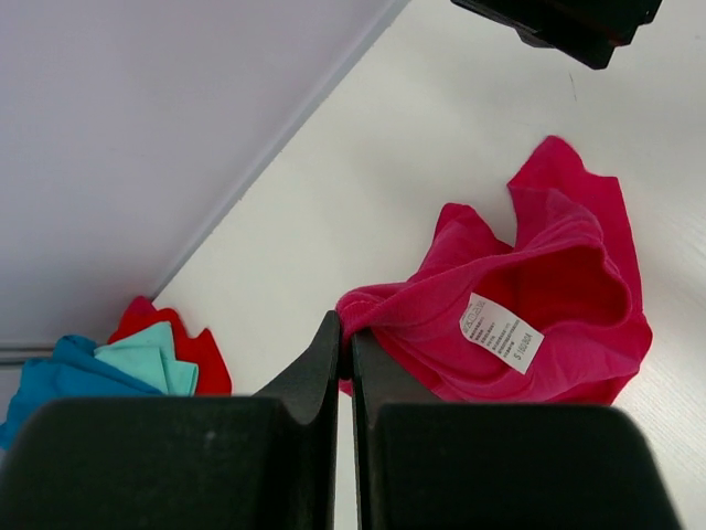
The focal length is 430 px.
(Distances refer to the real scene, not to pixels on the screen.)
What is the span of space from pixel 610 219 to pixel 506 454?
1.506ft

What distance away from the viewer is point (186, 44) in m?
0.480

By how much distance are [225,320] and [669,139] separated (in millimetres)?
581

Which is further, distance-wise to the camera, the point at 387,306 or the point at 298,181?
the point at 298,181

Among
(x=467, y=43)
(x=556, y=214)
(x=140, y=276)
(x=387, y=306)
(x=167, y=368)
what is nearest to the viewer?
(x=387, y=306)

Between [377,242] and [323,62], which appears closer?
[377,242]

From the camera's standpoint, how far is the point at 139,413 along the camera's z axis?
0.033 meters

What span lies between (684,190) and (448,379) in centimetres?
37.2

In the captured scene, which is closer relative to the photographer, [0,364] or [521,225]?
[521,225]

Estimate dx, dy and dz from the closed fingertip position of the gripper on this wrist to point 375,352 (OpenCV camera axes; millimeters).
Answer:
(8, 2, -46)

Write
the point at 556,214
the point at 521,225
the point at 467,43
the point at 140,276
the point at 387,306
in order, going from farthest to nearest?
1. the point at 140,276
2. the point at 467,43
3. the point at 521,225
4. the point at 556,214
5. the point at 387,306

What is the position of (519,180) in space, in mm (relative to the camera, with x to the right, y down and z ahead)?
(179, -94, 469)

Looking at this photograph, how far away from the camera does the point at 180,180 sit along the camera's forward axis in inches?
23.91

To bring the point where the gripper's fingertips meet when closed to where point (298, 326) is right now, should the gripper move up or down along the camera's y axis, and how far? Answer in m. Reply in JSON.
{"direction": "down", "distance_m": 0.060}

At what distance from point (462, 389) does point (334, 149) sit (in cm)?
47.2

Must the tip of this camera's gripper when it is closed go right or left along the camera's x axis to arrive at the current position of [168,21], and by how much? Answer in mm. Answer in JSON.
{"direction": "left", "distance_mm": 193}

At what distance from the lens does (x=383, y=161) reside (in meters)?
0.557

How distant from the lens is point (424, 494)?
29 millimetres

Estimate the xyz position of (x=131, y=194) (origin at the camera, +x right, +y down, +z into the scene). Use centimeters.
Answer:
(-29.8, -9.7, 57.7)

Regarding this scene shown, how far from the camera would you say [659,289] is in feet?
1.309

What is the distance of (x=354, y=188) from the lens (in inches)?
22.46

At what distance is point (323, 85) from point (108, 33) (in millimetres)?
280

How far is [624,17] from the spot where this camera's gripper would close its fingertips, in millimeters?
199

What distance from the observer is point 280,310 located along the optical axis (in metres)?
0.597

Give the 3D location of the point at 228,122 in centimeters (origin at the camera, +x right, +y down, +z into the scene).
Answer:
(-17.0, -19.7, 58.4)

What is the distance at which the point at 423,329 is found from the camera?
0.509ft

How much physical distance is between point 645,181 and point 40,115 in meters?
0.615
